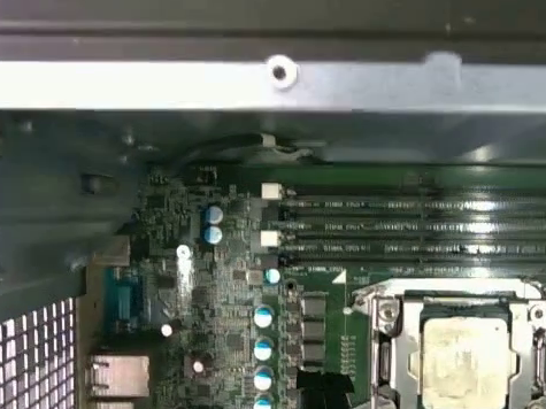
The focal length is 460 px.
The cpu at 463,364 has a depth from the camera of 203 millimetres.
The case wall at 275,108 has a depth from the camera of 66 millimetres.
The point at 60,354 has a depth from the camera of 171 millimetres.
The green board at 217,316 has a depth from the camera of 217 millimetres.
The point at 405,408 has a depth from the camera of 205 millimetres.
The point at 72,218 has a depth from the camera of 129 millimetres.
